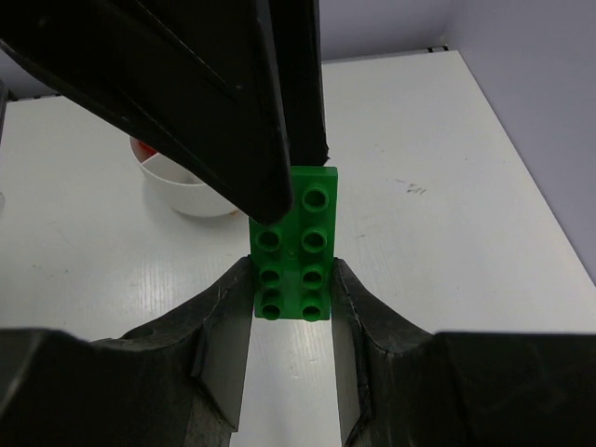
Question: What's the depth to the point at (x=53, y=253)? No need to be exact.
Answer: Roughly 42 centimetres.

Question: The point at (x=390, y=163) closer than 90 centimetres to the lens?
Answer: Yes.

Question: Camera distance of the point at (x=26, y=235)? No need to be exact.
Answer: Roughly 42 centimetres.

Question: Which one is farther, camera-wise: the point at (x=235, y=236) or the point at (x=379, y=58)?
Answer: The point at (x=379, y=58).

